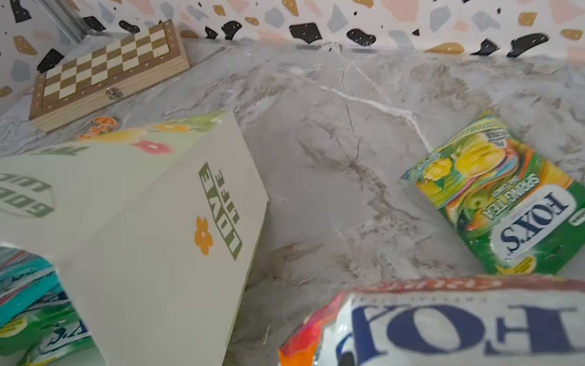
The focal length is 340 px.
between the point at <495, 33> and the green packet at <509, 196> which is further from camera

the point at <495, 33>

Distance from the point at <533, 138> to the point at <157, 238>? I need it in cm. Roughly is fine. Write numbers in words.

thirty-eight centimetres

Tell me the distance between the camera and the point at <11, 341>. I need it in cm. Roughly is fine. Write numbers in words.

thirty-one centimetres

